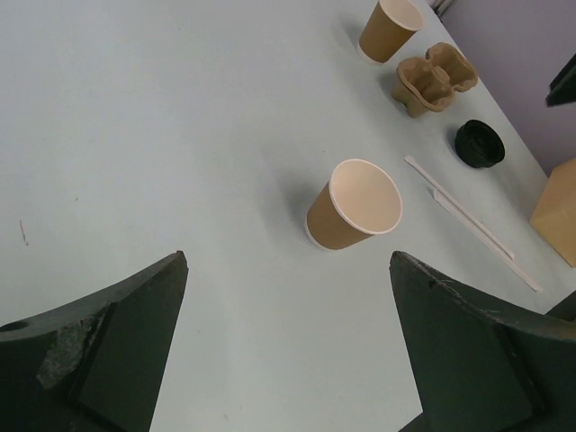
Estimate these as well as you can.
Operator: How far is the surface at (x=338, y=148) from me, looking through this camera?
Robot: 506 mm.
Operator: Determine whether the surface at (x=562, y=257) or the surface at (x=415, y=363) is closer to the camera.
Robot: The surface at (x=415, y=363).
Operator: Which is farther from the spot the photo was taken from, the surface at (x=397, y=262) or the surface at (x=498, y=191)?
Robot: The surface at (x=498, y=191).
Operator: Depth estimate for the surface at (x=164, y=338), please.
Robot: 124 mm.
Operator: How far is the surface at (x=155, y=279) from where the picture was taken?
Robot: 115 mm.
